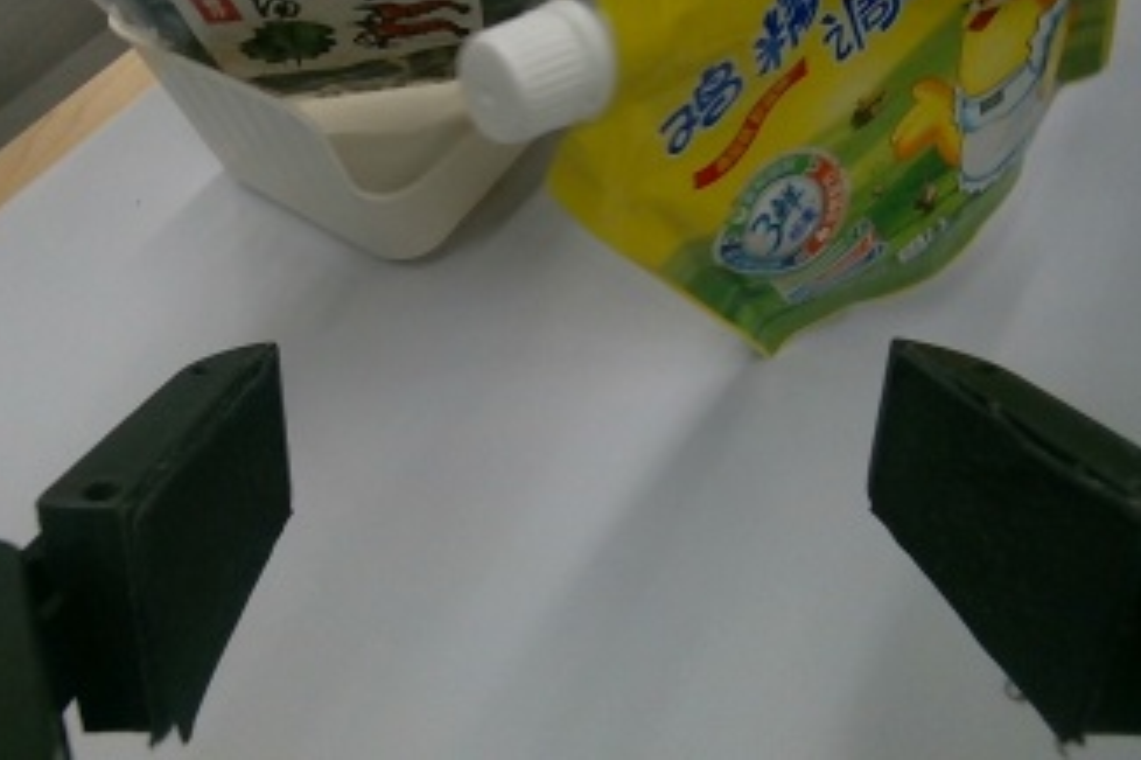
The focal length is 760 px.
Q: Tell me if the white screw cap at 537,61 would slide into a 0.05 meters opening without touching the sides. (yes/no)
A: Yes
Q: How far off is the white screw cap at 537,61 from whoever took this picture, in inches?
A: 5.0
